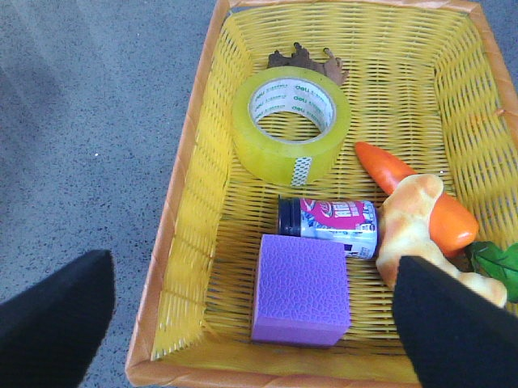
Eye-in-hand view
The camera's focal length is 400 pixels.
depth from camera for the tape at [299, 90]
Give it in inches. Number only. 16.0
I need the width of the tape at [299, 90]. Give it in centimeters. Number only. 10.7
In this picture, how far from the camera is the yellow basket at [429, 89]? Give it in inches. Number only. 17.5
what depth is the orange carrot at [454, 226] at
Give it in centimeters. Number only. 32.1
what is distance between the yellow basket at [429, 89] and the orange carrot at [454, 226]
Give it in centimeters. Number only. 18.9
